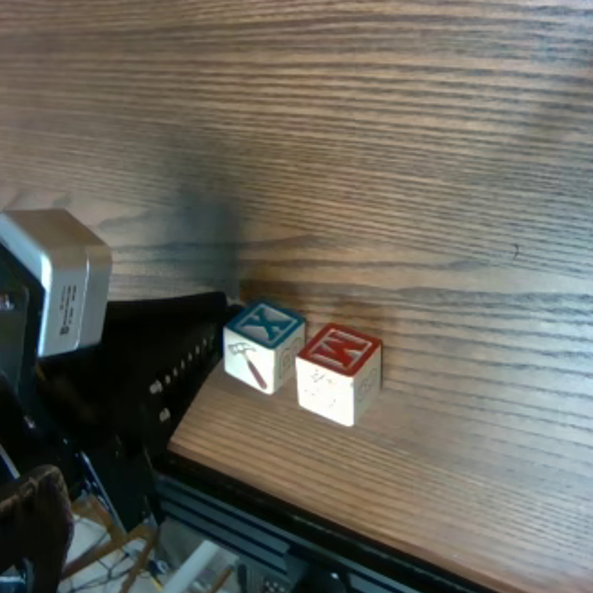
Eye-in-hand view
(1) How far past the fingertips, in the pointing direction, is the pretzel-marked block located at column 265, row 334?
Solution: Around 7 inches
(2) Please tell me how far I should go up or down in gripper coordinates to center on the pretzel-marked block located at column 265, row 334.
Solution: 3 inches down
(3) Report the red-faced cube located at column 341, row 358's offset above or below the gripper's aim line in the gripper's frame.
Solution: 3 inches down
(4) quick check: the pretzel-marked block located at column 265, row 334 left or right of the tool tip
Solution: Left
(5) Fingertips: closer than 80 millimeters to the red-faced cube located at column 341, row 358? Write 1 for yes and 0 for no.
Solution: 0
